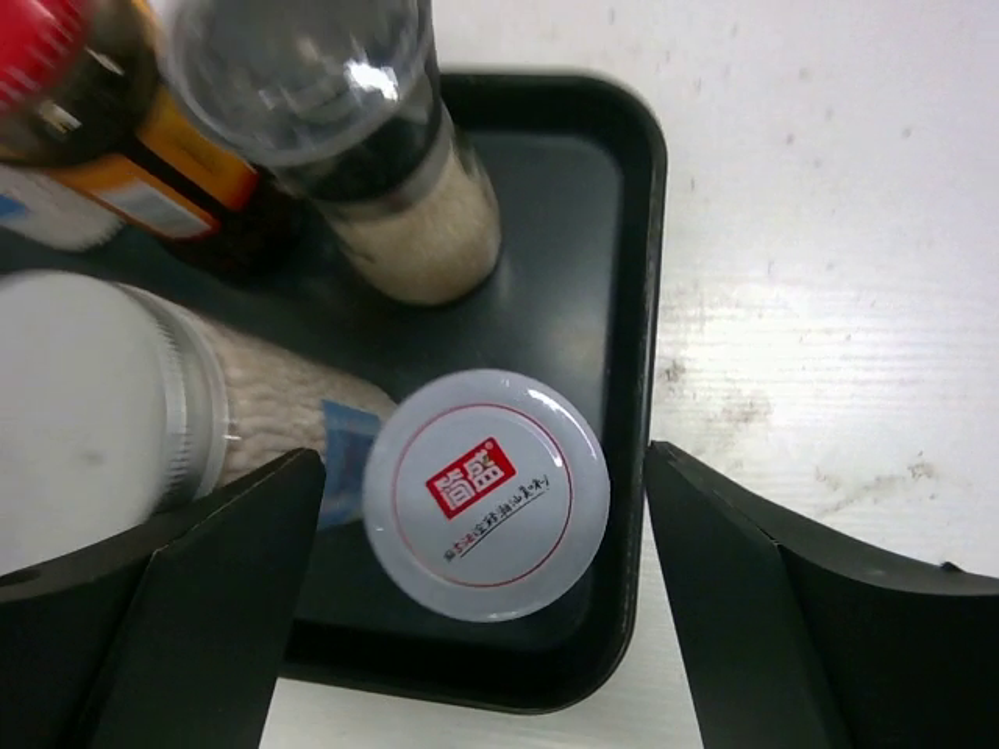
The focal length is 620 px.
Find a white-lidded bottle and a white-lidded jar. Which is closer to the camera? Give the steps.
White-lidded bottle: at (136, 404), depth ≈ 10.7 cm
White-lidded jar: at (487, 484), depth ≈ 15.1 cm
Comparison: 10.7 < 15.1
Closer to the camera: white-lidded bottle
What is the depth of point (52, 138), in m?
0.162
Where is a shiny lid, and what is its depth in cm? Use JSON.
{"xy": [42, 31], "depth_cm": 14.2}
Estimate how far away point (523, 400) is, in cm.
15.3
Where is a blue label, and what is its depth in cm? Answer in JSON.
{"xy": [351, 429], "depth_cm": 18.0}
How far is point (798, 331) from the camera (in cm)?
24.1
